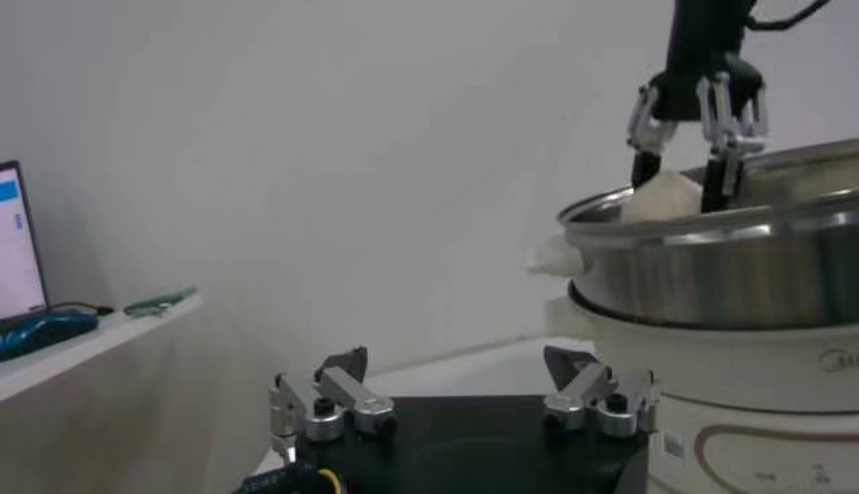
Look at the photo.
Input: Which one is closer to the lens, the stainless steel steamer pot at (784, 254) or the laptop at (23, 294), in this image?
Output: The stainless steel steamer pot.
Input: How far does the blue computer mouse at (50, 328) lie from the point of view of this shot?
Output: 0.481 meters.
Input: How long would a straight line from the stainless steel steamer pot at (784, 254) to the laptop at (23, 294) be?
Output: 0.937 meters.
